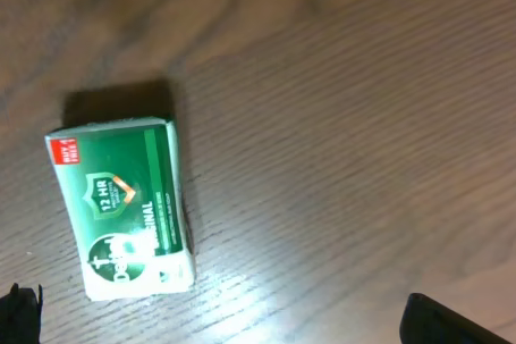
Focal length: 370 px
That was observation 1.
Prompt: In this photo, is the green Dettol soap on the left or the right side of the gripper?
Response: left

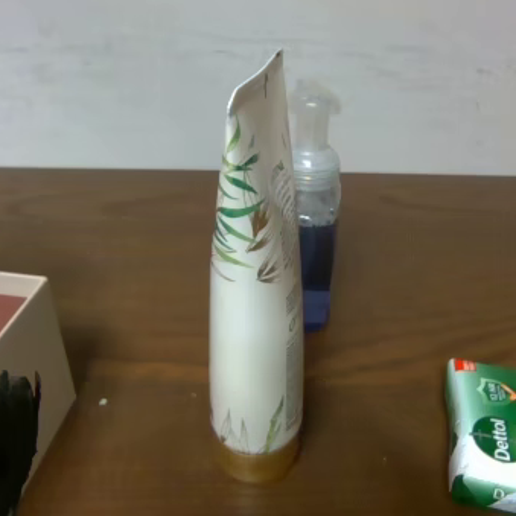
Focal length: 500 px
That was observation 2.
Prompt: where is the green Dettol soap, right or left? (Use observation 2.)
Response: right

